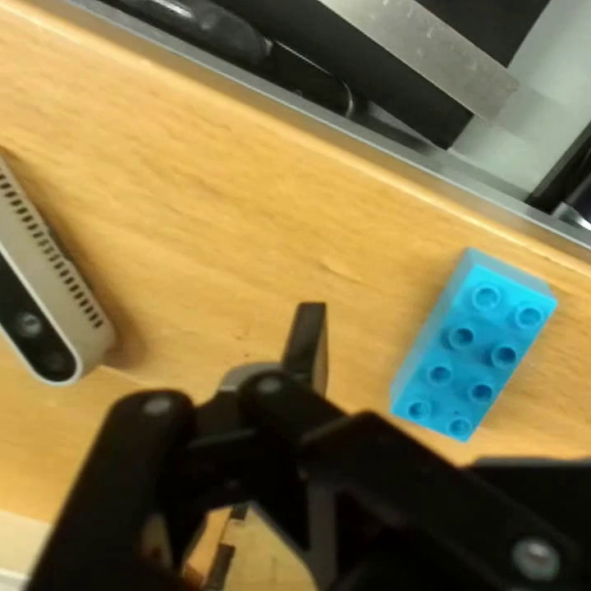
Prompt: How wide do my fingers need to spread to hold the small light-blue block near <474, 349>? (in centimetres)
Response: ~3.8 centimetres.

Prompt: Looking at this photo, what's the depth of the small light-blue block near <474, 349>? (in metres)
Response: ~0.225 metres.

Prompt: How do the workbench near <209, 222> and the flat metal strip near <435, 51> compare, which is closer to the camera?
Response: The workbench.

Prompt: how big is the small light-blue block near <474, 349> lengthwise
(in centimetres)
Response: ~7.3 centimetres.

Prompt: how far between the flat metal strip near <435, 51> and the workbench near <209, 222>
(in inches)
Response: ~6.2 inches.

